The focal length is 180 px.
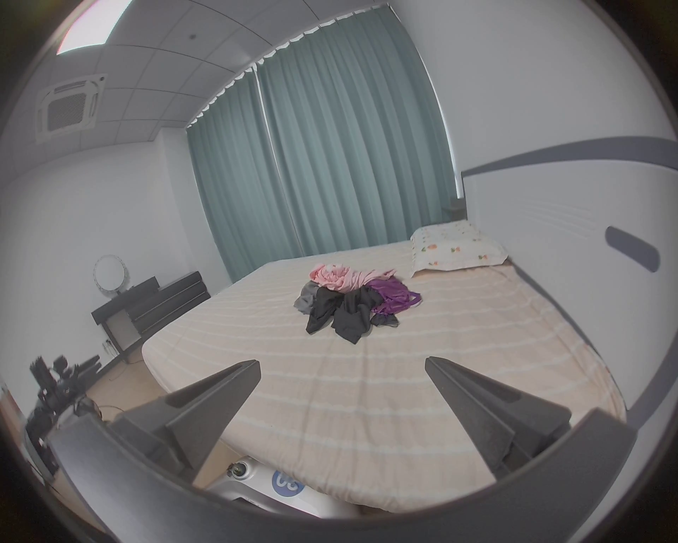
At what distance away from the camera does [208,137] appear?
1.922 m

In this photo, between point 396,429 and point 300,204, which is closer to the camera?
point 396,429

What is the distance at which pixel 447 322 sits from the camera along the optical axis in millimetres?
476

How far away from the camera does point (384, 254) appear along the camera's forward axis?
4.044ft

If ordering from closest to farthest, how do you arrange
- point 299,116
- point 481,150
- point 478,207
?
point 481,150, point 478,207, point 299,116

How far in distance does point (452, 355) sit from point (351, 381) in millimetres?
251

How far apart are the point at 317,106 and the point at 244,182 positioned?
1256mm

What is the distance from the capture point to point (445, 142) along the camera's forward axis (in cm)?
122.8

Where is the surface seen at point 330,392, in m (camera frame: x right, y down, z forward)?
(-0.019, 0.279, 0.378)

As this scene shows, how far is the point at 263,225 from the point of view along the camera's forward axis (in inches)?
85.86

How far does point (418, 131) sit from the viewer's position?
127.5 centimetres

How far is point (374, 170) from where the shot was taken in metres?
1.536

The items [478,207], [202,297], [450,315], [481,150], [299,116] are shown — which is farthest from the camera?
[202,297]

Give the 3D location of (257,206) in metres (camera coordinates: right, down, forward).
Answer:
(-1.010, -0.815, 2.096)

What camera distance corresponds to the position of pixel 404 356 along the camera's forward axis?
42.1 cm

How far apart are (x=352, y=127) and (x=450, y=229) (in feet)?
4.183

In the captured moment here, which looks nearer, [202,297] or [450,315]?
[450,315]

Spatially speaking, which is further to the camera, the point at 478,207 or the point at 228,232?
the point at 228,232

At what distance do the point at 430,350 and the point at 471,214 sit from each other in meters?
1.062

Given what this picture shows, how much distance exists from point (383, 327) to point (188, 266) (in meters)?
3.096

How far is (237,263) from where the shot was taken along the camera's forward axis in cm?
266.7

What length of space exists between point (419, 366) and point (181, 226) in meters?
3.185

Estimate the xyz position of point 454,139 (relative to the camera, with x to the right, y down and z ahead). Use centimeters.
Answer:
(87.7, -99.9, 104.6)
